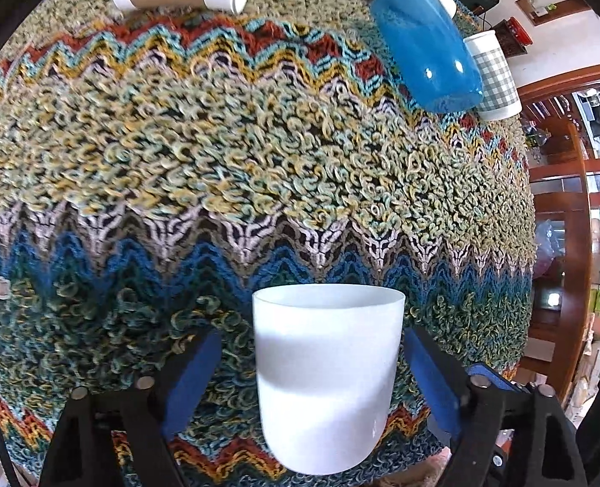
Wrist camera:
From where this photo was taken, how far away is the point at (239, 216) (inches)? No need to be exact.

5

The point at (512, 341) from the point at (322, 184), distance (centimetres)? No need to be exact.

31

